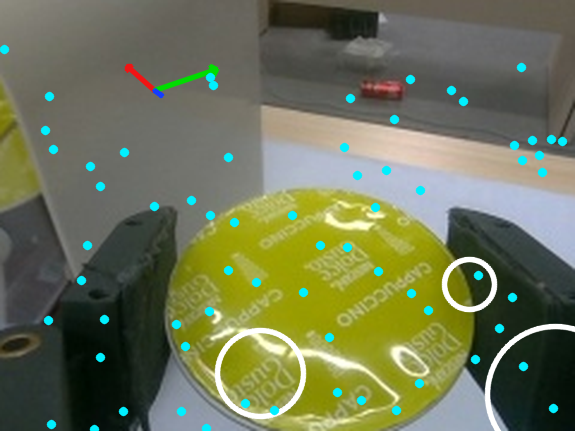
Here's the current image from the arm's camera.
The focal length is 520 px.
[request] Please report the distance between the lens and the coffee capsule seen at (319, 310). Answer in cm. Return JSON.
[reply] {"answer_cm": 8.6}
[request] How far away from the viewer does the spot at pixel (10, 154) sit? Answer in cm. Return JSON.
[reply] {"answer_cm": 15.5}
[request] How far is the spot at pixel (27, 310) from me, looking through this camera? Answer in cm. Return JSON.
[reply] {"answer_cm": 15.9}
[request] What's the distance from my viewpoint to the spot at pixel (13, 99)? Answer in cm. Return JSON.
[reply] {"answer_cm": 12.5}
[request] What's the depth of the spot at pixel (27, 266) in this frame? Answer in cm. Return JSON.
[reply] {"answer_cm": 15.9}
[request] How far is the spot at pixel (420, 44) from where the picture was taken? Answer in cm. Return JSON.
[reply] {"answer_cm": 213.5}
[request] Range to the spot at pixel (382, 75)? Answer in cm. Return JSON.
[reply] {"answer_cm": 192.4}
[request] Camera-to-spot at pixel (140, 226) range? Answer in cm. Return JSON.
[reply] {"answer_cm": 9.1}
